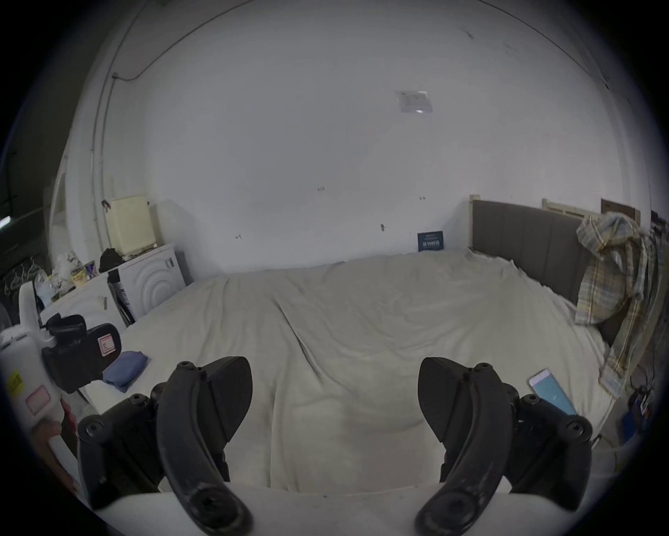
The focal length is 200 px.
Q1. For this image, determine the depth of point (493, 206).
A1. Maybe 30in.

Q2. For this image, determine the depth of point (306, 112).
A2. Maybe 38in.

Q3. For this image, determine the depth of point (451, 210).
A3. Maybe 43in.

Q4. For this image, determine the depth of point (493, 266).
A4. Maybe 28in.

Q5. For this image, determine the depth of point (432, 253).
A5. Maybe 42in.

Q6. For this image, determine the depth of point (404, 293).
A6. Maybe 28in.

